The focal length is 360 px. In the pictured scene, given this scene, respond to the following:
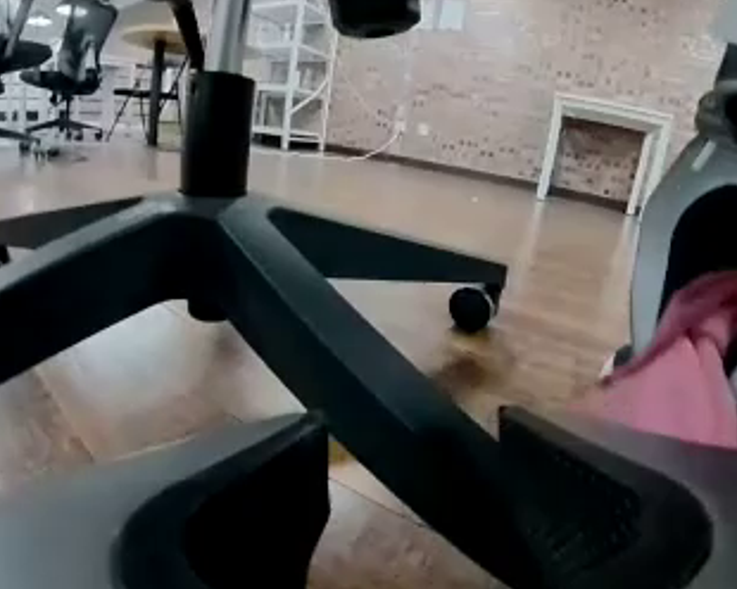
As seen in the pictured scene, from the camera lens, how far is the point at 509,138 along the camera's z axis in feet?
9.128

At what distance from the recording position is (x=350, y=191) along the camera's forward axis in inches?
57.20

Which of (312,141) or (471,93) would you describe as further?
(312,141)

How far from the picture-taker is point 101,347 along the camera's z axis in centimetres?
32.9

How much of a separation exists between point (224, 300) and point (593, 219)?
2.027 meters

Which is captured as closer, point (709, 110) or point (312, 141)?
point (709, 110)

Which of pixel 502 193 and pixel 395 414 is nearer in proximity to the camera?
pixel 395 414

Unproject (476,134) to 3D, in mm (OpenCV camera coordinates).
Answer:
(954, -1435, 2908)

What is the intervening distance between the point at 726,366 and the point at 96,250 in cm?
30.0

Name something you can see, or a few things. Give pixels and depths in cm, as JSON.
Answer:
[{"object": "central column", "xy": [217, 131], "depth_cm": 22.6}]

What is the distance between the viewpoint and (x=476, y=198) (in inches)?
70.42

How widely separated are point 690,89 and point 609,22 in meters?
0.890

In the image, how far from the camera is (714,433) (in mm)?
77

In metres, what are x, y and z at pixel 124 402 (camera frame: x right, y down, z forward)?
(-0.203, 0.094, 0.276)

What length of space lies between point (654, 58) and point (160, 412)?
3604 millimetres

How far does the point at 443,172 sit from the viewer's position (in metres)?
3.052

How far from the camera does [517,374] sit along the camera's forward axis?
377 millimetres

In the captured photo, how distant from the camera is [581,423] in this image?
0.076 metres
